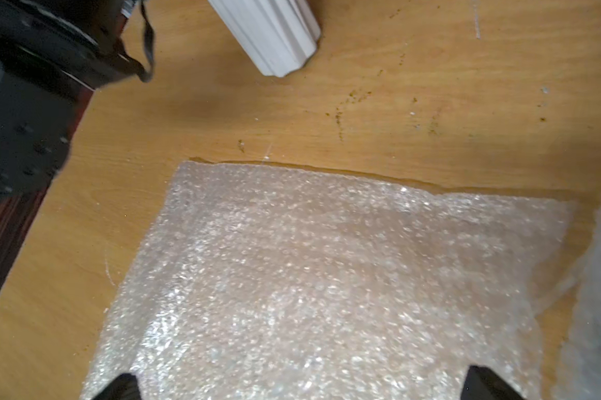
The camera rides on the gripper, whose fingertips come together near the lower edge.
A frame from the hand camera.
Q1. What distance along the pointing axis separates the jaws from the bubble wrap at (315, 299)? Tell me briefly.
A1. 15.3cm forward.

Q2. Is the bubble wrap at (315, 299) on the gripper's right or left side? Tell me briefly.
A2. Right, as far as I can tell.

